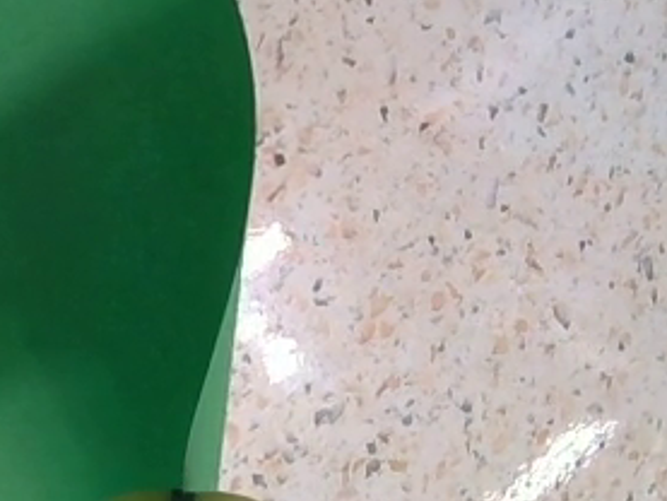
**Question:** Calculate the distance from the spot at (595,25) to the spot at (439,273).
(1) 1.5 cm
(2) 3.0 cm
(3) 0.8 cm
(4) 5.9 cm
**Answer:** (4) 5.9 cm

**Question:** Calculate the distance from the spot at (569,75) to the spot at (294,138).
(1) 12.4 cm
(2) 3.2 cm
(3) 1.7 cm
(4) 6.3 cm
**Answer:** (4) 6.3 cm

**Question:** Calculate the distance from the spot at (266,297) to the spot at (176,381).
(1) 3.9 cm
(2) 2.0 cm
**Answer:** (2) 2.0 cm

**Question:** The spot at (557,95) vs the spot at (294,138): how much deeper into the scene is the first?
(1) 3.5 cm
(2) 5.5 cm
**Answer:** (1) 3.5 cm

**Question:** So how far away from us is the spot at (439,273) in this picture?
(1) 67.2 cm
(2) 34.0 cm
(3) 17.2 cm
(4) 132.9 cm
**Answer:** (3) 17.2 cm

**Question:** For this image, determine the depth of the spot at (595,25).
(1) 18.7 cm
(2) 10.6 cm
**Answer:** (1) 18.7 cm

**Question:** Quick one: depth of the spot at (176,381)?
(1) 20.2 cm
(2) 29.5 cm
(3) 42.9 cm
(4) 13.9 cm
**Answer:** (4) 13.9 cm

